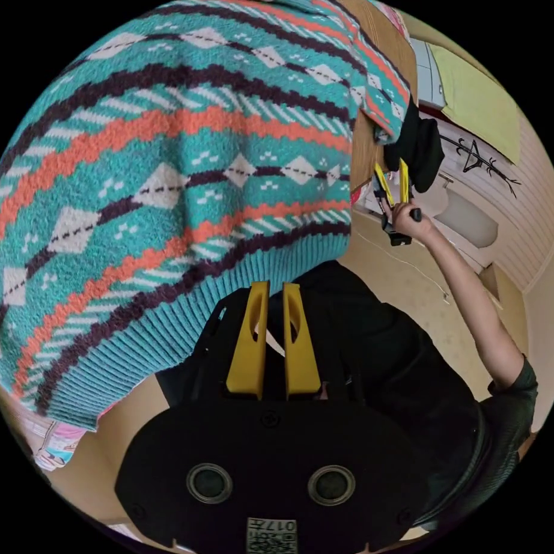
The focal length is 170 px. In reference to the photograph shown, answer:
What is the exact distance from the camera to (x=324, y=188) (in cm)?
19.0

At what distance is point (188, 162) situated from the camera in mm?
93

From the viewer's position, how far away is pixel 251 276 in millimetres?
191

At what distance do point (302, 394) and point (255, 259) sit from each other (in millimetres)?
146

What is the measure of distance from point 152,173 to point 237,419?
133mm

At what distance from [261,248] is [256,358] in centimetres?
13.0

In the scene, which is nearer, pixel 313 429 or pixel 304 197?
pixel 313 429

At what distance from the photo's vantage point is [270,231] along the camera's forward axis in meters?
0.177

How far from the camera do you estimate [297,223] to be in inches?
7.51

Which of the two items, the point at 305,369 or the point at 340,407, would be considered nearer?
the point at 340,407

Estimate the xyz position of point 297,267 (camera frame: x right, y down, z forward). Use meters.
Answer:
(0.027, -0.013, 0.223)

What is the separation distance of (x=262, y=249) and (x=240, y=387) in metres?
0.144

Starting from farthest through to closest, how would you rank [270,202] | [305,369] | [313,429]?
[270,202] → [305,369] → [313,429]

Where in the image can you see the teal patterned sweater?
(169, 174)

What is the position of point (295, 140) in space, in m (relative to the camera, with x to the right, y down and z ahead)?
(0.018, -0.135, 0.137)

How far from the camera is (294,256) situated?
211 mm

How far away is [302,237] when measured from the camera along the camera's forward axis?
20.6cm

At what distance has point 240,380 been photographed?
6.1 cm
